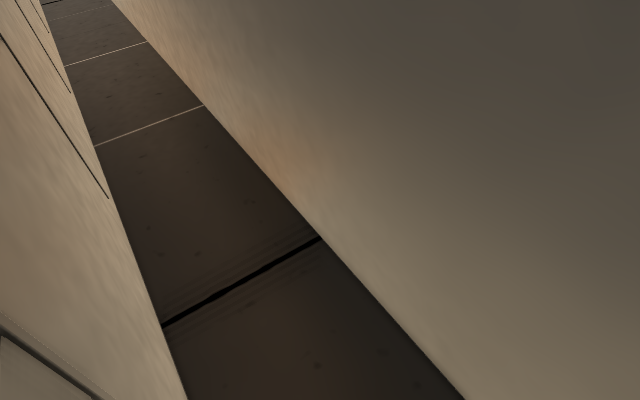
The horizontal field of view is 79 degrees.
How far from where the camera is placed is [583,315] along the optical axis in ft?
1.473

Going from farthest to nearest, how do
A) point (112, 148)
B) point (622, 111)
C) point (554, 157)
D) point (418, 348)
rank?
point (112, 148), point (418, 348), point (554, 157), point (622, 111)

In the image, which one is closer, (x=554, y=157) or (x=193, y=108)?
(x=554, y=157)

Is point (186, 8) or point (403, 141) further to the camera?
point (186, 8)

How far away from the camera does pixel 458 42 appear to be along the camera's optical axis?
0.428 metres

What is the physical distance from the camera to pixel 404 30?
1.609 feet

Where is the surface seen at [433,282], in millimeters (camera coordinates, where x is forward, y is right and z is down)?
(712, 209, 152)

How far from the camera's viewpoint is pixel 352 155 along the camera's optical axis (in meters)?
0.762

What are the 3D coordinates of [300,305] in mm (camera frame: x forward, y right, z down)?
(1010, -51, 276)

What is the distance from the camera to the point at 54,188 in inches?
26.58

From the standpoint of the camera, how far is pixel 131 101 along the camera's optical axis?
1883mm

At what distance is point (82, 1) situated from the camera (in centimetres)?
318.0

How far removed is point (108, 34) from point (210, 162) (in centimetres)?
176.1

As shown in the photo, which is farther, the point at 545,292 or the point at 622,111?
the point at 545,292

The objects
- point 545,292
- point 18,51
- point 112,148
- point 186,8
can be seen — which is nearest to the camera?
point 545,292

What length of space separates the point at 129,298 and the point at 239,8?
704 mm

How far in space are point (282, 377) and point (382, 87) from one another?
0.674 meters

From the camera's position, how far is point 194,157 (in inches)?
59.54

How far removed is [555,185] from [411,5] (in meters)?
0.264

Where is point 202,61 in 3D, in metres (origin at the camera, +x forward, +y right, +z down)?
(1.458, -0.444, -0.523)

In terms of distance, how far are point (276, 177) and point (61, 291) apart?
2.855ft

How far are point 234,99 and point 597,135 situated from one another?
1.144m

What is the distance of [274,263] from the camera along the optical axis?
1.114m
